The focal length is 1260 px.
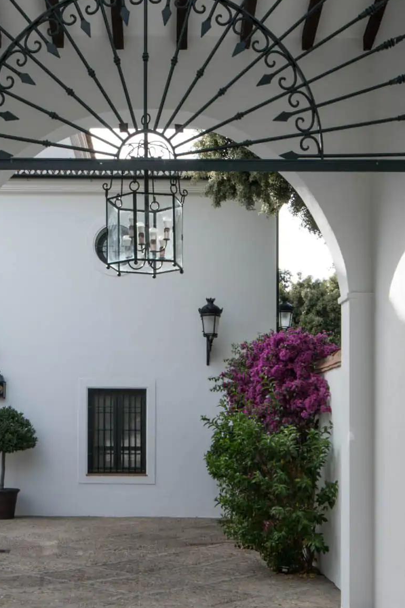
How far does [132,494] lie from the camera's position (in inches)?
661

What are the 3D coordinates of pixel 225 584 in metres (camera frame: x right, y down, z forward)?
(0.19, 2.35, 10.87)

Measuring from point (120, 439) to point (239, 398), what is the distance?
4620 mm

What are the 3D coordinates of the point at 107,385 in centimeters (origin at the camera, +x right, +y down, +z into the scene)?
(-128, 109, 1712)

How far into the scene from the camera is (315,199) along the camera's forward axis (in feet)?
29.9

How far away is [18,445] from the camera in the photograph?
16.4 m

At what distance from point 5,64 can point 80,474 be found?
12556 mm

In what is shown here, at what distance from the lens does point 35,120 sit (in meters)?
8.82

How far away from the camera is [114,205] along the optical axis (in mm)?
10246

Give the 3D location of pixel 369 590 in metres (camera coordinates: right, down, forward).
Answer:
(1.17, 2.00, 9.10)

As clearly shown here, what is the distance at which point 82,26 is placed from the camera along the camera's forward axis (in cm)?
448

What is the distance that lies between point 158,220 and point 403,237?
11.5 ft

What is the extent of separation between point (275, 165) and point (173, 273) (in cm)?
1113

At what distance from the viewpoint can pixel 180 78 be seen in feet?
29.5

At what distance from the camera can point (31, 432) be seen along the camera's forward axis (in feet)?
54.5

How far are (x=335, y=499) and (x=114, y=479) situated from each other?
21.6 ft

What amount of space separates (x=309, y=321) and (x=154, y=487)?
313 centimetres

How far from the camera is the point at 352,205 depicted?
9082 millimetres
